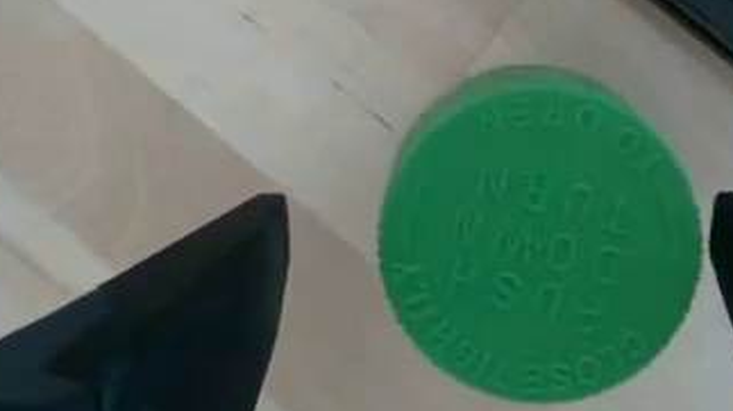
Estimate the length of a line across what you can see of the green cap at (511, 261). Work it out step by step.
Physical size: about 4.2 cm
Opposite edges: (423, 350), (646, 127)
Size in the image = sqrt((646 - 423)^2 + (350 - 127)^2) = 315 px
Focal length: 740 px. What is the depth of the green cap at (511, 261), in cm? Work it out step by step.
Distance from the camera = focal length * physical size / size in the image = 740 * 4.2 / 315 = 9.9 cm
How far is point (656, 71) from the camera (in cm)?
18.9
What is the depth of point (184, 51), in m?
0.197
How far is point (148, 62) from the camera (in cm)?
19.8
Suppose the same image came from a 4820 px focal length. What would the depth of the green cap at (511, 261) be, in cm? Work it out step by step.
Distance from the camera = focal length * physical size / size in the image = 4820 * 4.2 / 315 = 64.3 cm
